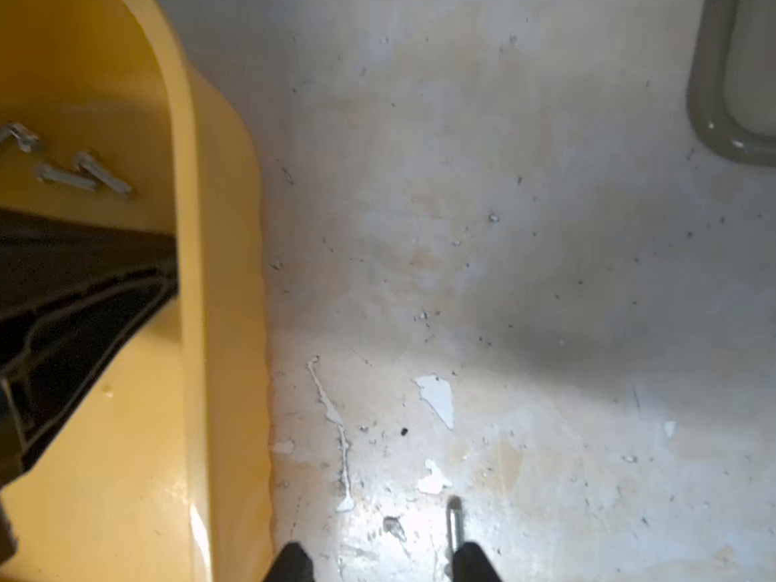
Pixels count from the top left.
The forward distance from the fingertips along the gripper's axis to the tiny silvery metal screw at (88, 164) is 5 in.
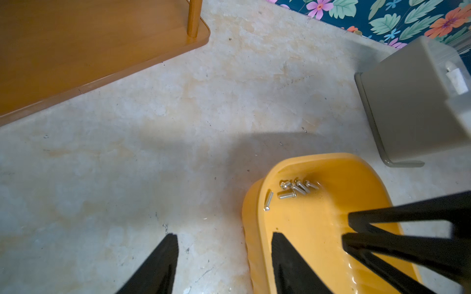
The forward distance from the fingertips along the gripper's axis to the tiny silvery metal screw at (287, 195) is 4 in.
